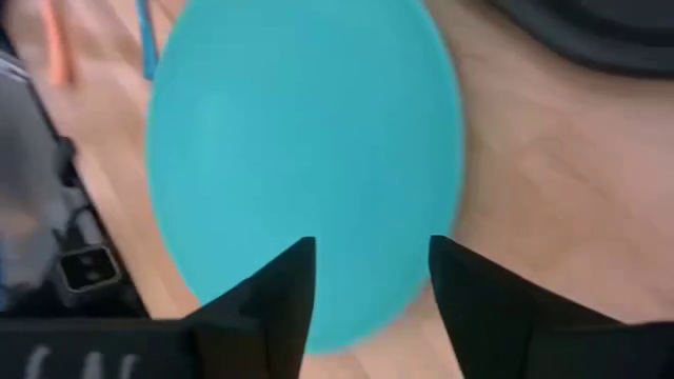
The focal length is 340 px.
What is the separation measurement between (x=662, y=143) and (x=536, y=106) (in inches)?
1.70

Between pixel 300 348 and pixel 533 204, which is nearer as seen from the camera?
pixel 300 348

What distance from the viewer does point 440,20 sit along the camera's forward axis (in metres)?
0.16

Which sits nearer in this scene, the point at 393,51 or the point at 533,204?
the point at 533,204

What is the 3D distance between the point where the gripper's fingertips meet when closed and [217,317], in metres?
0.06

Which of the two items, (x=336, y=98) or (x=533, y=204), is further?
(x=336, y=98)

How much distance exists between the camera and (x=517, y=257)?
149mm

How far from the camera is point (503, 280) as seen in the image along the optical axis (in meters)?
0.07

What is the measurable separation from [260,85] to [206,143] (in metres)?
0.07

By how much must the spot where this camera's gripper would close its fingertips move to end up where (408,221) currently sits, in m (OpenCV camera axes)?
(0.024, -0.003, 0.059)

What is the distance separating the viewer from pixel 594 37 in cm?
11.9

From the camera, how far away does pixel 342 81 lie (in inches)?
7.28

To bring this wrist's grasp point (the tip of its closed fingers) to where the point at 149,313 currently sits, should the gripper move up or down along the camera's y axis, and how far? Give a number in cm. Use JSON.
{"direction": "down", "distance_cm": 10.3}

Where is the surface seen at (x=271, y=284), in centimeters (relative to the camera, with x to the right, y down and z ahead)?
(-1.4, 2.0, 7.1)

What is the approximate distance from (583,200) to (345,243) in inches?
4.41

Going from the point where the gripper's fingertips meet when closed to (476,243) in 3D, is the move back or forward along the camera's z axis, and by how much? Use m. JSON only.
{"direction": "forward", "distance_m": 0.049}

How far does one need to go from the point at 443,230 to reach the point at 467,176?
0.090 feet

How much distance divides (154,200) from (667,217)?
12.03 inches

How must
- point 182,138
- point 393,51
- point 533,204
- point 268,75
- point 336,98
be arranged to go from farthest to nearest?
point 182,138
point 268,75
point 336,98
point 393,51
point 533,204

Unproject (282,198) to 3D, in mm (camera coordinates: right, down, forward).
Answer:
(-35, 5, 215)

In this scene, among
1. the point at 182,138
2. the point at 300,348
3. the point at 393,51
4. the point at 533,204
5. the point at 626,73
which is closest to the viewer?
the point at 300,348

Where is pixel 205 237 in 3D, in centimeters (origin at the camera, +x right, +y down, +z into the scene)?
(-9.9, 3.5, 25.3)

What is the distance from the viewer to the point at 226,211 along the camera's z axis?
24.3 cm

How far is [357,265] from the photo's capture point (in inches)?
7.32

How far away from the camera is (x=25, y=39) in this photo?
0.47m

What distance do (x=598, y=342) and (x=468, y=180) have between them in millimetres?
119

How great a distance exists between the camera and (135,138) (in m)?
0.32
